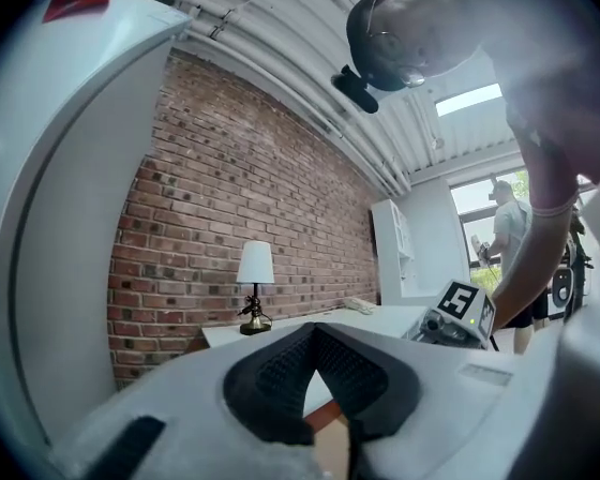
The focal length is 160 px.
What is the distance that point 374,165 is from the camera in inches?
88.08

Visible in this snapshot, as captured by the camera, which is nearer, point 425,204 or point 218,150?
point 218,150

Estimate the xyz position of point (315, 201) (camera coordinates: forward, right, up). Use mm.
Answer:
(1332, 128, 320)

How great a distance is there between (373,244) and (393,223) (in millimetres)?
376

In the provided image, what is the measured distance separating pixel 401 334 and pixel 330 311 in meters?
0.654

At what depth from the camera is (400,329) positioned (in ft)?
1.844

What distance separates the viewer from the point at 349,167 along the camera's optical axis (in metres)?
2.004

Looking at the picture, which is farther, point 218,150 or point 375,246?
point 375,246

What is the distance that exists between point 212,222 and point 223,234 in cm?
7.9

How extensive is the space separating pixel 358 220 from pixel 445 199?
6.677 ft

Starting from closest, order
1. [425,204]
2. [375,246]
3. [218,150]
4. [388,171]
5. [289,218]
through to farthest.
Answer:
[218,150]
[289,218]
[375,246]
[388,171]
[425,204]

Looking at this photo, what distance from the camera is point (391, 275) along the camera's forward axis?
166.2 cm

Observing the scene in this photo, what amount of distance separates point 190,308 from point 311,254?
82.0 cm

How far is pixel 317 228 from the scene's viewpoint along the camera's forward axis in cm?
127.6

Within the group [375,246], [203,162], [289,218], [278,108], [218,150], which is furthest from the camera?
[375,246]

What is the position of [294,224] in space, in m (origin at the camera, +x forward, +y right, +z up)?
(1.119, -0.041, 0.108)

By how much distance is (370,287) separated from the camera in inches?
66.14

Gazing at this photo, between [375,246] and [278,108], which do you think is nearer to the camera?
[278,108]

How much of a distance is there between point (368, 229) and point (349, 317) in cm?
134.7

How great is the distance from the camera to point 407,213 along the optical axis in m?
2.717

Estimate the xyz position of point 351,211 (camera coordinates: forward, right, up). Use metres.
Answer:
(1.742, 0.578, 0.322)

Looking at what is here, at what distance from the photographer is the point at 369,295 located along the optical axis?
1636mm

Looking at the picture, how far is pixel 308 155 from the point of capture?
4.640 ft
